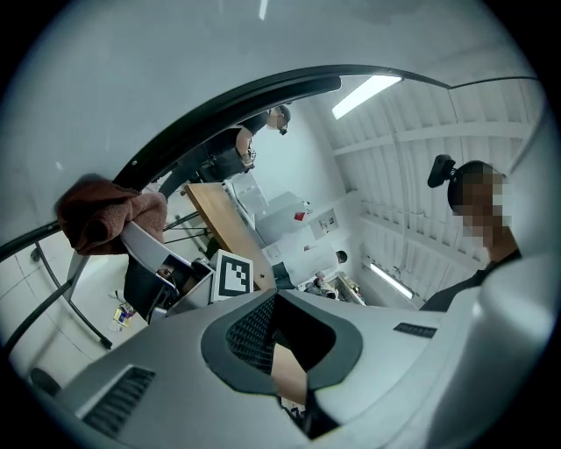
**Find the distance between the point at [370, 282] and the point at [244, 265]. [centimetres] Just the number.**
414.6

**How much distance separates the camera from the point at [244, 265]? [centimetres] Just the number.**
20.0

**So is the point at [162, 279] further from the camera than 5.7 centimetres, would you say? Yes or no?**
Yes

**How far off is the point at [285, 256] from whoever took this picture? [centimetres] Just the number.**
269.9

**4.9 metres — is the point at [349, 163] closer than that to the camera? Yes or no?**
Yes

